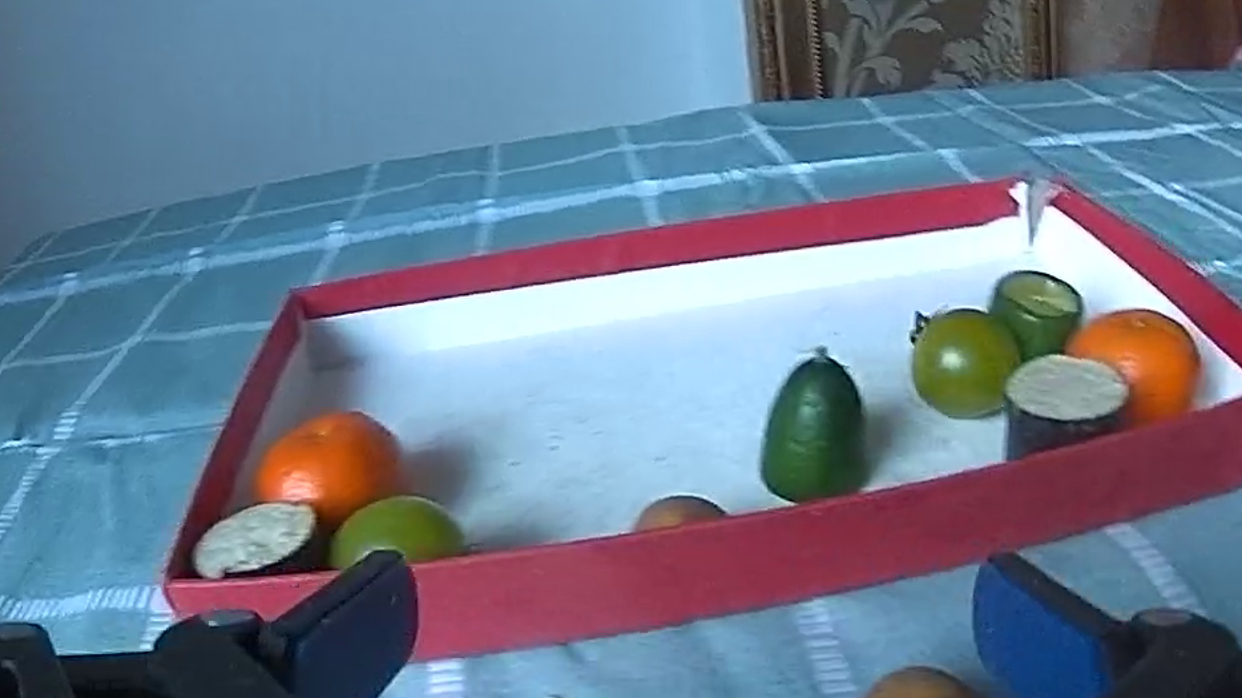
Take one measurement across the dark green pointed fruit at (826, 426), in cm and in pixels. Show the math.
True span ~ 2.8 cm
Edges: (765, 426), (865, 426)
Span in the image = 865 - 765 = 100 px
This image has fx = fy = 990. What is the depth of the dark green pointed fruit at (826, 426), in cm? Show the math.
Depth = focal length * true span / span in the image = 990 * 2.8 / 100 = 27.7 cm
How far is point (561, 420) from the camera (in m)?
0.326
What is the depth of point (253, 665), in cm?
8.5
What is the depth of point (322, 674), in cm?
10.6
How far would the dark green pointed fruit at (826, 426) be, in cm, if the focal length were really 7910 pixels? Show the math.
Depth = focal length * true span / span in the image = 7910 * 2.8 / 100 = 221.5 cm
